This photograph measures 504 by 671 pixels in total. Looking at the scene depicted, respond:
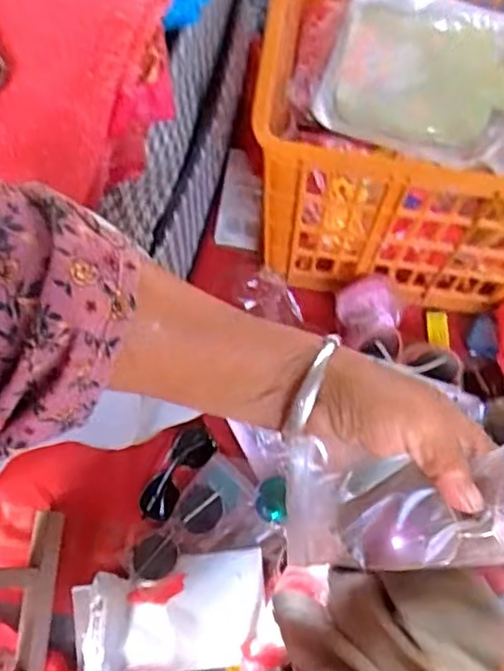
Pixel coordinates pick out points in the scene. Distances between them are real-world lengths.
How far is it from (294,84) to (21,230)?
0.62 m

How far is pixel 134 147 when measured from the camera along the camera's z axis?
504 millimetres

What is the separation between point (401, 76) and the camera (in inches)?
34.69

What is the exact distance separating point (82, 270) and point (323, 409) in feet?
0.42

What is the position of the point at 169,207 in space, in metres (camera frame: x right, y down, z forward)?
(-0.087, -0.129, 0.693)

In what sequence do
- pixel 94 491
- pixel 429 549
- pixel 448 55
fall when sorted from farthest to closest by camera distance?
pixel 448 55
pixel 94 491
pixel 429 549

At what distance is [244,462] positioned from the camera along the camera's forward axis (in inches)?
28.89

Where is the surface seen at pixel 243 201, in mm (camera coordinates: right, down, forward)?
(-12, -181, 923)

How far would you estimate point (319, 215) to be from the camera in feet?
2.37

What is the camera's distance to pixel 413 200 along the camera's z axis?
2.160 feet

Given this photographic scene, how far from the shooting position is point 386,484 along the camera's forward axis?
0.975 feet

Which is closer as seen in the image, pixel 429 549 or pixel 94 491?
pixel 429 549

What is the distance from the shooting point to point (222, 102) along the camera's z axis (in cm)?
75.5

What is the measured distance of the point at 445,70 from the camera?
0.89 metres

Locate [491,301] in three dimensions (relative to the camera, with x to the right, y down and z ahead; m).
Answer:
(0.317, -0.040, 0.830)

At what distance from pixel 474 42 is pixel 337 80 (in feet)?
0.64

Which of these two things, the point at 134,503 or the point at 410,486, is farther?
the point at 134,503

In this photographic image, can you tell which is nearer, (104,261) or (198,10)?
(104,261)

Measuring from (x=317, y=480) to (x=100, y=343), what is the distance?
0.13 metres

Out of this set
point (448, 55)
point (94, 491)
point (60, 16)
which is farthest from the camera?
point (448, 55)

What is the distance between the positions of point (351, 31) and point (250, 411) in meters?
0.72

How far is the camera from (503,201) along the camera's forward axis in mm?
617

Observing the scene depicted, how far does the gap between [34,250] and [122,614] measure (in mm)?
524
